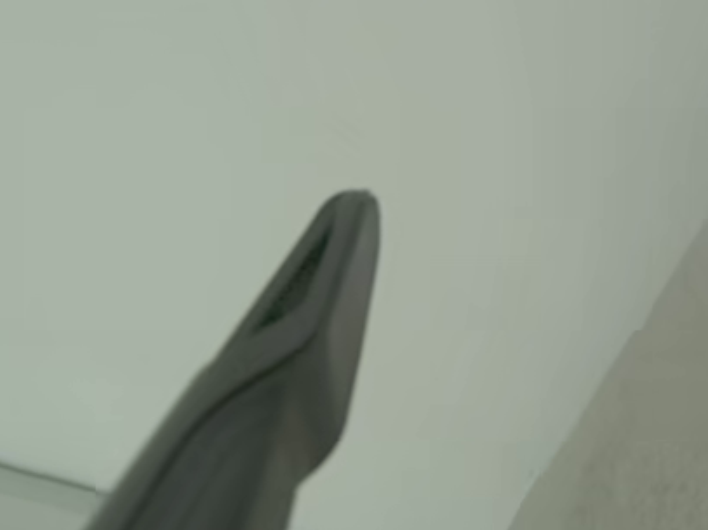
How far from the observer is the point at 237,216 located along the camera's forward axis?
2.739 feet

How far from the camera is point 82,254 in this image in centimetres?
92.0

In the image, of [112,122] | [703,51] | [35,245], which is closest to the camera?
[703,51]

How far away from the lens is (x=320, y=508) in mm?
1123

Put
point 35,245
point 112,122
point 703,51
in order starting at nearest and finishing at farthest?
point 703,51, point 112,122, point 35,245

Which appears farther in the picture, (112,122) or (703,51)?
(112,122)

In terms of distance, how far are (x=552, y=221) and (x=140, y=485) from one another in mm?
694

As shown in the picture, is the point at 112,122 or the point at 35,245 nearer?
the point at 112,122

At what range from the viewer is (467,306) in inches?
33.05

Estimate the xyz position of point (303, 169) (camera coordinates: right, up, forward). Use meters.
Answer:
(-0.044, 0.087, 0.777)

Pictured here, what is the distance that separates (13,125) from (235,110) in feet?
0.708

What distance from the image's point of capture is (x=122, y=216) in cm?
87.3

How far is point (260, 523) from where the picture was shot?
0.257 feet

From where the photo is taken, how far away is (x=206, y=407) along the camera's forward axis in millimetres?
82

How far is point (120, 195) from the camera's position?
854 mm

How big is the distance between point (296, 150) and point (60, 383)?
0.476 metres

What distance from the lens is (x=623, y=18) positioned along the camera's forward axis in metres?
0.597

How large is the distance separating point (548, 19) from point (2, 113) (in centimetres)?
50.1

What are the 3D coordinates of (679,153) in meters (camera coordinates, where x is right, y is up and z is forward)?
(0.263, 0.090, 0.659)

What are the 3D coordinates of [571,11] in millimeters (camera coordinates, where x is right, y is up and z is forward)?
(159, 190, 605)

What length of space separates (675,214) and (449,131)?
0.209m

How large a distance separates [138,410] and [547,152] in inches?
24.11
